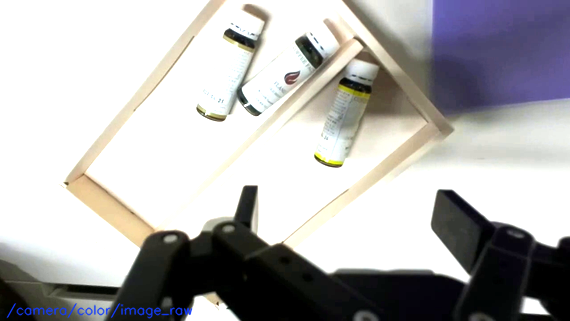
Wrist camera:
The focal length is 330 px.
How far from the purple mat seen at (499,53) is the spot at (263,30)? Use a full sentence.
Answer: Measured in 3D, the distance from the spot at (263,30) to the purple mat seen at (499,53) is 17 cm.
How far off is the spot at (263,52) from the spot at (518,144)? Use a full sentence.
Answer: From the spot at (518,144) to the spot at (263,52) it is 21 cm.
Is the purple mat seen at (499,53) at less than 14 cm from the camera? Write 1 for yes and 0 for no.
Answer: 0
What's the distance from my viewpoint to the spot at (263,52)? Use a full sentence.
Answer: The picture puts the spot at (263,52) at a depth of 24 cm.
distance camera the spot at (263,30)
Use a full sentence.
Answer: Along the camera's viewing axis, the spot at (263,30) is 23 cm out.
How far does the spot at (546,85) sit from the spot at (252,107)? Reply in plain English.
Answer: Straight-line distance, the spot at (252,107) to the spot at (546,85): 21 cm.
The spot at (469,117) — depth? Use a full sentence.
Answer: The spot at (469,117) sits 25 cm from the camera.
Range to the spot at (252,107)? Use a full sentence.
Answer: The scene depth at the spot at (252,107) is 23 cm.
